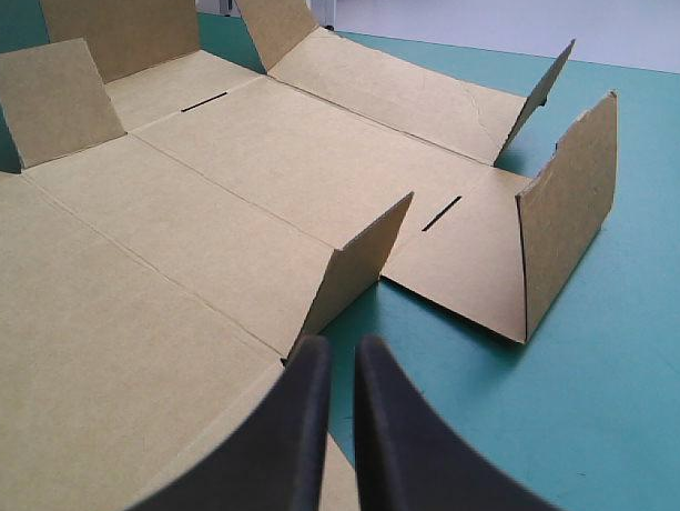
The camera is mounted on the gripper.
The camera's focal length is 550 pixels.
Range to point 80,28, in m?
Roughly 0.498 m.
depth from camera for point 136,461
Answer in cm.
27.0 cm, roughly.
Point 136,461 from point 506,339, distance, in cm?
That's roughly 22.0 cm.
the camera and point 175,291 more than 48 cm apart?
No
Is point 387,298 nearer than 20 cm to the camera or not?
No
